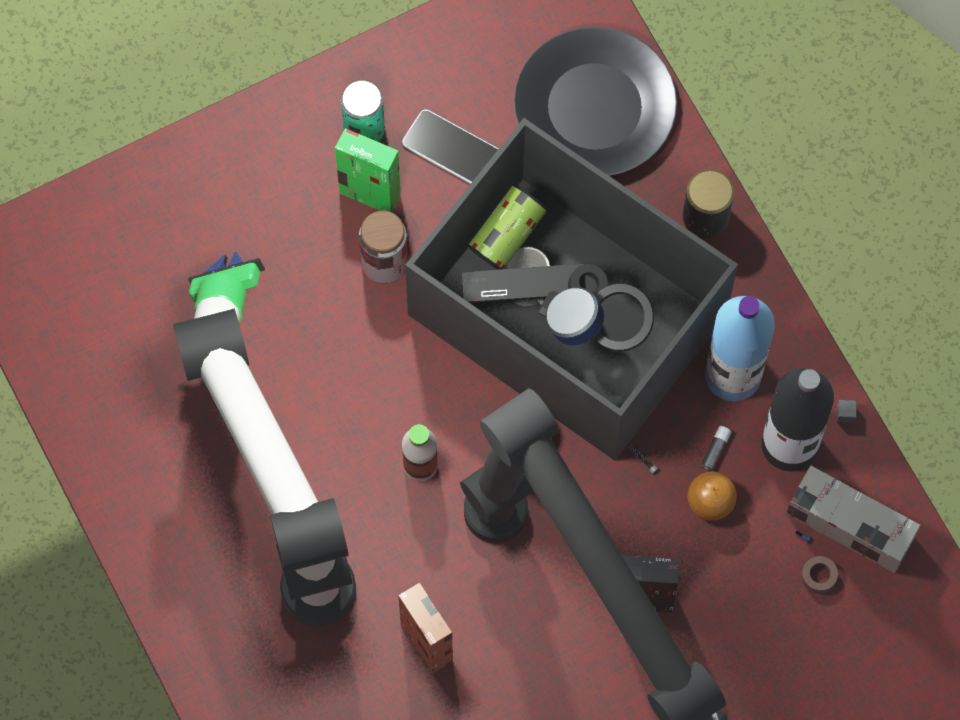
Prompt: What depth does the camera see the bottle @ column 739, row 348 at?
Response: 4.83 m

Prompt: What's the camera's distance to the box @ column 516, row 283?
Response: 4.99 m

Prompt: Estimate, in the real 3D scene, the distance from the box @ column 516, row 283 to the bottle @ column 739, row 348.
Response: 0.38 m

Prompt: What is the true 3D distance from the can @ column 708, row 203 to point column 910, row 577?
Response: 0.65 m

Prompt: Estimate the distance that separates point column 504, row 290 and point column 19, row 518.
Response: 1.35 m

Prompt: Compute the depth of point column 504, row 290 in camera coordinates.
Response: 4.99 m

